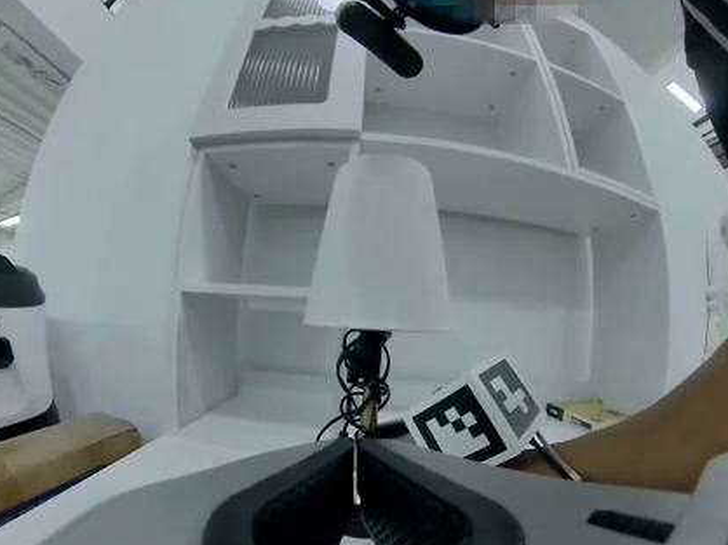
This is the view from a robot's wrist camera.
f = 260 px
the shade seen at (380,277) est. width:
11 centimeters
